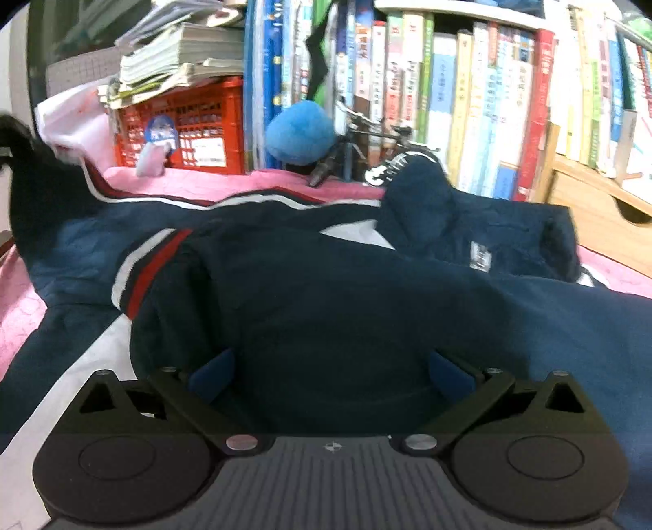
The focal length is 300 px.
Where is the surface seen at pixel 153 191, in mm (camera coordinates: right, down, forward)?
(-249, -125, 356)

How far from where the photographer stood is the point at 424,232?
0.699ft

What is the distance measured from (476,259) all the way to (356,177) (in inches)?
7.13

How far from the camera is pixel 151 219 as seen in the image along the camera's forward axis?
26.7 cm

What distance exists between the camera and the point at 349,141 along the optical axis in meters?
0.32

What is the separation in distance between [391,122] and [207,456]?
35.3 centimetres

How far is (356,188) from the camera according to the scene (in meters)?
0.33

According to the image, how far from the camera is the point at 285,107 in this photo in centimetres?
31.8

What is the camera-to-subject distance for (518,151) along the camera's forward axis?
266mm

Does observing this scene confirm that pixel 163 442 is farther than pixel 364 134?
No

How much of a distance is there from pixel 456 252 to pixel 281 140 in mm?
208

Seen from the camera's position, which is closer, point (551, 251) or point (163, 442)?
point (163, 442)

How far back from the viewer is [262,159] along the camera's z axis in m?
0.37

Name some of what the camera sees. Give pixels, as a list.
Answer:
- pink quilted cover [25,326]
- rumpled navy jacket [346,294]

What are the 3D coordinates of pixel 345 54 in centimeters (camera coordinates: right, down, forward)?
(1.3, -25.8, 27.6)

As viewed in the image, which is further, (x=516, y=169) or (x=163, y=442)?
(x=516, y=169)

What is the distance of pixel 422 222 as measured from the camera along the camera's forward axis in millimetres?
215

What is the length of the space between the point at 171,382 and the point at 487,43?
1.234ft
